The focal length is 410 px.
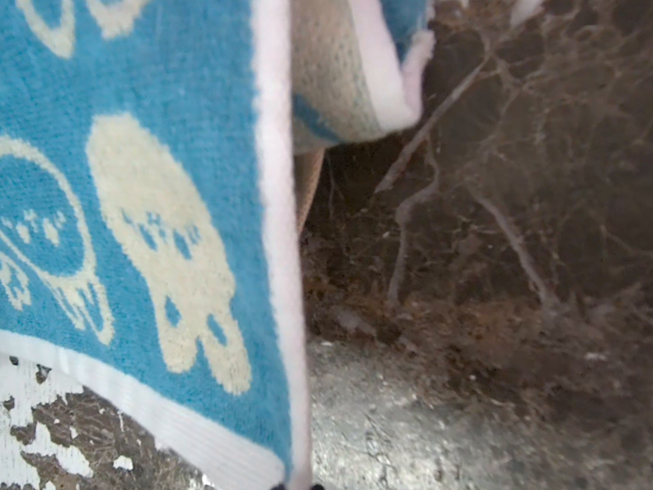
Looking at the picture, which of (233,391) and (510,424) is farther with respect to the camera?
(510,424)

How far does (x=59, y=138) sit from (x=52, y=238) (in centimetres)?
3.7

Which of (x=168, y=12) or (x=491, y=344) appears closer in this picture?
(x=168, y=12)

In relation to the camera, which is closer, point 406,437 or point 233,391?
point 233,391

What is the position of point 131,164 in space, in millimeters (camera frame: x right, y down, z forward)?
(-43, -16, 88)

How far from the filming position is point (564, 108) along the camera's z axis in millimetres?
119

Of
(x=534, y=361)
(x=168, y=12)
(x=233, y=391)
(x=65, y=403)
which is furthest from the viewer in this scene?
(x=65, y=403)

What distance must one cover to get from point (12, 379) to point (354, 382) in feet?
0.58

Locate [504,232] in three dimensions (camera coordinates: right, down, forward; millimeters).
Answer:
(51, -3, 123)

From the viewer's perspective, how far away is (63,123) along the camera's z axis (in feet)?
0.30

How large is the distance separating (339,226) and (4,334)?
0.530 ft

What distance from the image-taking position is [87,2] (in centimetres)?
7.6

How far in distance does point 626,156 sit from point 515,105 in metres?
0.03

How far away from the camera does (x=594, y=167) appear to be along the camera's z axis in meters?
0.12

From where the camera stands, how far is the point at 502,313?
0.12 m

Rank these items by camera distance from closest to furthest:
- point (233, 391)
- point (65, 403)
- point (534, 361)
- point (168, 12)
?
point (168, 12) → point (233, 391) → point (534, 361) → point (65, 403)

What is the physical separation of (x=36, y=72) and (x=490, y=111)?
4.62 inches

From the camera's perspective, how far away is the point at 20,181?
111 millimetres

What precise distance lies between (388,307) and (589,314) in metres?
0.06

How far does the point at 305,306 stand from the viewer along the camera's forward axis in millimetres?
141

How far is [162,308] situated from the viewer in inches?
4.20

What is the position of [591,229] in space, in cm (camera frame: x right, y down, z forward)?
(7.2, -0.3, 11.7)

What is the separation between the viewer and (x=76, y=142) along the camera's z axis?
9.4 cm
